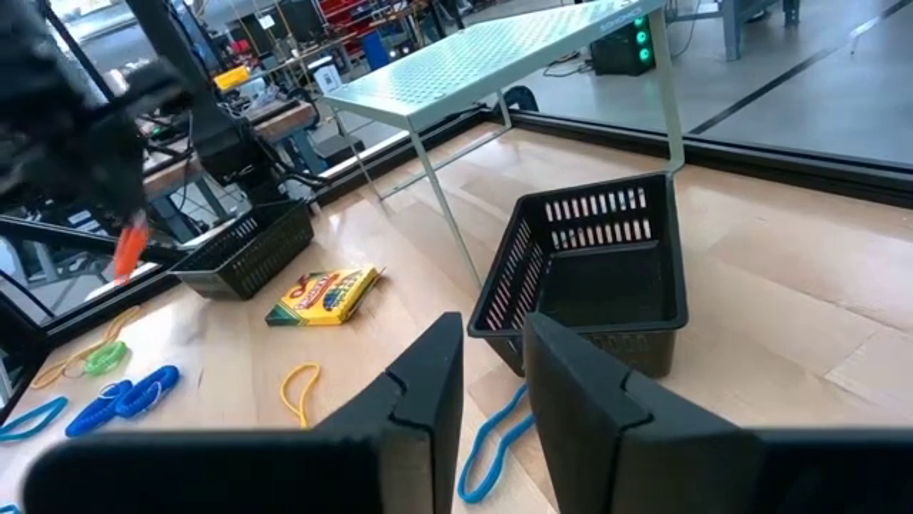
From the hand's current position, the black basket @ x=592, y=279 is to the right.
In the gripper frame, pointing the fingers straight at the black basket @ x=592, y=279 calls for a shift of 3.5 inches right and 3.1 inches down.
